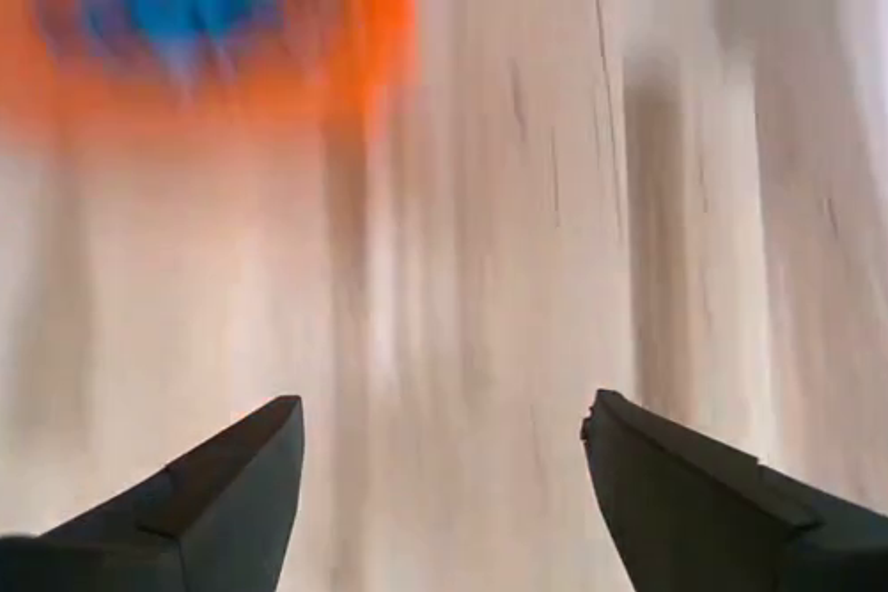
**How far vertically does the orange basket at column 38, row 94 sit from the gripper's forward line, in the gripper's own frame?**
Up by 0.060 m

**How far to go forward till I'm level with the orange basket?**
0.132 m

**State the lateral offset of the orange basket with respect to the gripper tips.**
Left by 0.145 m

